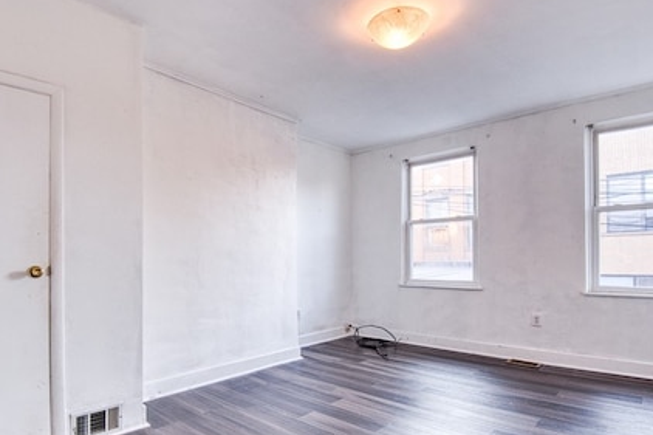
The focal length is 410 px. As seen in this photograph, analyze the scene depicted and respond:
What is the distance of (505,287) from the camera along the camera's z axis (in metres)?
4.36

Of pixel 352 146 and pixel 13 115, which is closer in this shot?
pixel 13 115

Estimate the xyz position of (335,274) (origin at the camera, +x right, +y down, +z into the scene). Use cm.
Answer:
(10, 76, 532)

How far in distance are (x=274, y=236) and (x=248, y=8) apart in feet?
7.21

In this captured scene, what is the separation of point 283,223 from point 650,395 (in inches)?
132

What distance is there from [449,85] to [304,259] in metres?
2.46

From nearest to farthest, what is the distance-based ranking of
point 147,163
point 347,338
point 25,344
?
point 25,344 → point 147,163 → point 347,338

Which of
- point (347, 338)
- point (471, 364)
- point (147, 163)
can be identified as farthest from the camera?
point (347, 338)

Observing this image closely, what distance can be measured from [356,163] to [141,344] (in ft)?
12.7

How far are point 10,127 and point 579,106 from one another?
4512 mm

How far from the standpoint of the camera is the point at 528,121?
4326mm

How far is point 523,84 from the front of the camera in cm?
362

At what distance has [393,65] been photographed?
10.7 feet

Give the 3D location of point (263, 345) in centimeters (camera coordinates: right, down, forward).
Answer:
(-62, 126, 392)

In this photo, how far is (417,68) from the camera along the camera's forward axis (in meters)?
3.30

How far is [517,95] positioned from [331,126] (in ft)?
6.13

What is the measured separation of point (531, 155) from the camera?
4284 mm

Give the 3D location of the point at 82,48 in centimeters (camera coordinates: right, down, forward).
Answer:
(-144, -99, 241)

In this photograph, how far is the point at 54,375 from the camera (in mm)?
2139

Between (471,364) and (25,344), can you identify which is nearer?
(25,344)

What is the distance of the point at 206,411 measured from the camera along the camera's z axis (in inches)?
108

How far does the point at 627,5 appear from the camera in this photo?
2.51m

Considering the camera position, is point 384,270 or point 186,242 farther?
point 384,270
